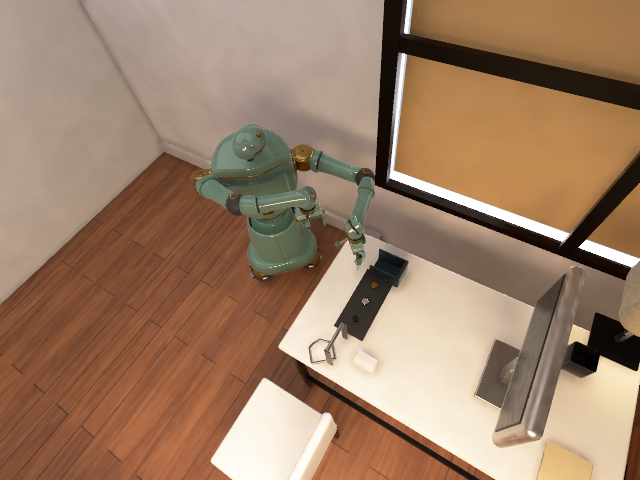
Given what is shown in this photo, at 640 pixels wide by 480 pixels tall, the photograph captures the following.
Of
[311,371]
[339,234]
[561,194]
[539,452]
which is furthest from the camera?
[339,234]

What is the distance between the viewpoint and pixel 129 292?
2.694 meters

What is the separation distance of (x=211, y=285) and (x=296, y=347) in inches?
49.50

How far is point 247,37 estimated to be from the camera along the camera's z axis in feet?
6.209

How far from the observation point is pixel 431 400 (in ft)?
4.767

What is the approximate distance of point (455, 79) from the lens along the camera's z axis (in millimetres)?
1513

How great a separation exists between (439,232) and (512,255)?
0.418 meters

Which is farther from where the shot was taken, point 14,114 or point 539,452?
point 14,114

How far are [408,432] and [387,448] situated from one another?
14.4 cm

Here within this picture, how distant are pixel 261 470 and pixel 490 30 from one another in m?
1.952

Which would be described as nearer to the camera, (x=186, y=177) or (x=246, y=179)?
(x=246, y=179)

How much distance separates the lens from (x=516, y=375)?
1244 mm

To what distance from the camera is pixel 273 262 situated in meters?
2.410

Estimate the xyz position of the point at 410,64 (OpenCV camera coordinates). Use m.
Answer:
(0.379, -0.735, 1.567)

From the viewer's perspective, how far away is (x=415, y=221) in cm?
232.7

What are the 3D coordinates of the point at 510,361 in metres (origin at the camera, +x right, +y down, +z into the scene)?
(0.759, 0.484, 1.490)

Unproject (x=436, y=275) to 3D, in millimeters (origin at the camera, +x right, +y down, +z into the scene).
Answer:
(540, 165, 1735)

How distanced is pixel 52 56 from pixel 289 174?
1.875 m

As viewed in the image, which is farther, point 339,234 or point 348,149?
point 339,234

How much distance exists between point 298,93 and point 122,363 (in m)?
2.004

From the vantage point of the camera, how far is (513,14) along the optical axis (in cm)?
123.5

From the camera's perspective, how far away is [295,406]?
174.6 cm

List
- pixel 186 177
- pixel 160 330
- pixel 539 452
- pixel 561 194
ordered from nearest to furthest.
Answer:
1. pixel 539 452
2. pixel 561 194
3. pixel 160 330
4. pixel 186 177
